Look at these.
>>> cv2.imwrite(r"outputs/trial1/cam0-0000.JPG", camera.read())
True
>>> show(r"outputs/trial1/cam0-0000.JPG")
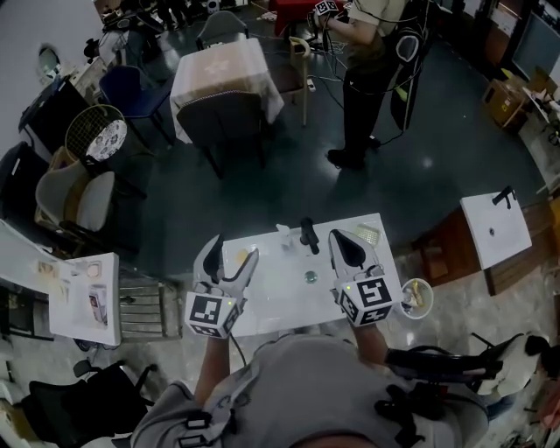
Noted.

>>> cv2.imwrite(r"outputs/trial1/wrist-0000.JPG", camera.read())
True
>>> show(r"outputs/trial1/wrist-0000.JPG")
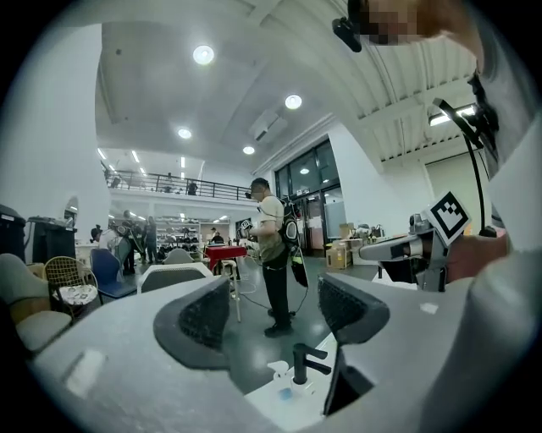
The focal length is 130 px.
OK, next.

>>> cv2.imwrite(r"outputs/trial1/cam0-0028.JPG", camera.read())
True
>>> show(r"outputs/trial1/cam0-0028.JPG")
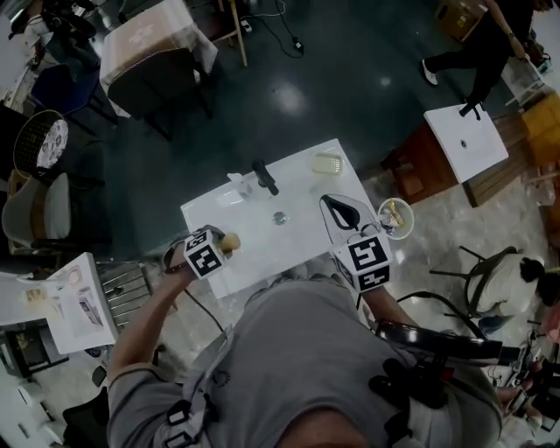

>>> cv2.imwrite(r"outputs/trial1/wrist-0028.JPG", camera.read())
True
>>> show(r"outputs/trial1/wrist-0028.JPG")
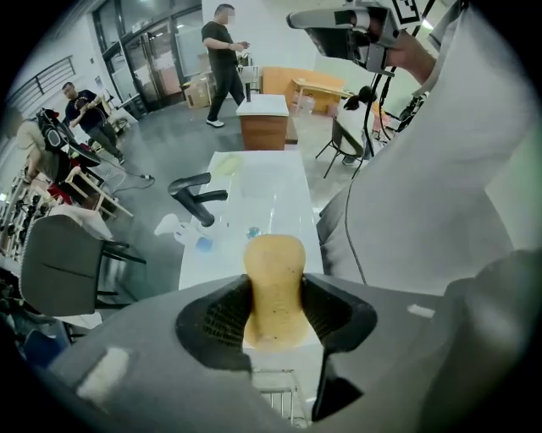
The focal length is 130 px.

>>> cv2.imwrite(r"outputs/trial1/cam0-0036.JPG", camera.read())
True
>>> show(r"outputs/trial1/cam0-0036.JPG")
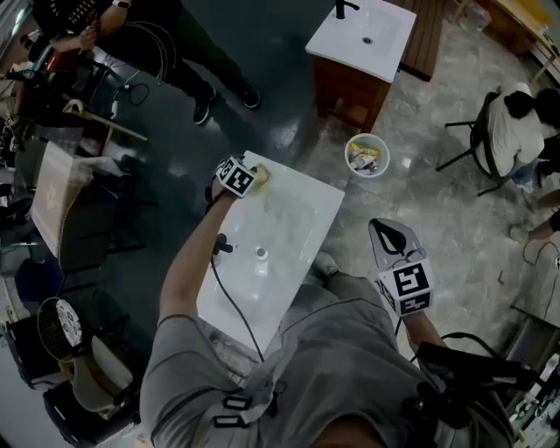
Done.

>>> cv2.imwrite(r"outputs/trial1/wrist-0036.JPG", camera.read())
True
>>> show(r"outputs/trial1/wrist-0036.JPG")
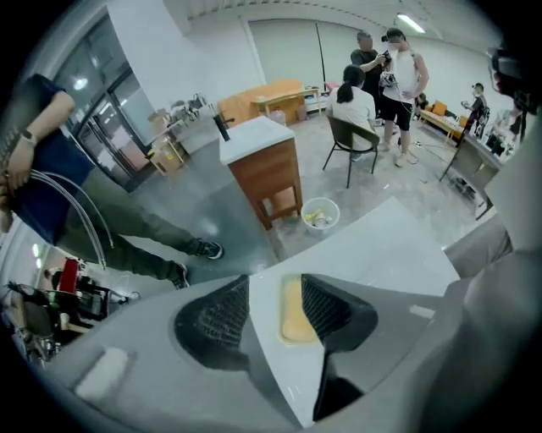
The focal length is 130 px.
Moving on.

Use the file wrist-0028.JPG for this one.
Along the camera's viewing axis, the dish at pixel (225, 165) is 0.51 metres out.
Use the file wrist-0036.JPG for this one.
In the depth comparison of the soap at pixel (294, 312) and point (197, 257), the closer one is the soap at pixel (294, 312).
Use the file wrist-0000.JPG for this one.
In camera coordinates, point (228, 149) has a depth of 6.33 metres.
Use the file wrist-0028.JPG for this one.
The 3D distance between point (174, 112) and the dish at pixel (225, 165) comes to 3.54 metres.
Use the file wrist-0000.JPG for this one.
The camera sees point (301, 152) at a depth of 5.19 metres.
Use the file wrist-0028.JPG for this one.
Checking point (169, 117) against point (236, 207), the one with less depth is point (236, 207).
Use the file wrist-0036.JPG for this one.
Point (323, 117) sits 2.63 metres from the camera.
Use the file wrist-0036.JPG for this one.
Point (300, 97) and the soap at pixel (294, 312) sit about 3.78 metres from each other.
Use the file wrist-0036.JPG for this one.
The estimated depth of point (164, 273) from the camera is 0.63 metres.
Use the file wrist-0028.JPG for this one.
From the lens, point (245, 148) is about 1.15 metres away.
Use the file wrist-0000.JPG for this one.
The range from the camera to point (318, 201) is 4.69 metres.
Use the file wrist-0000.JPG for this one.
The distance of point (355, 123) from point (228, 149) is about 6.53 metres.
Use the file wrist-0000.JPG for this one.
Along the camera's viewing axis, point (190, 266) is 1.23 metres out.
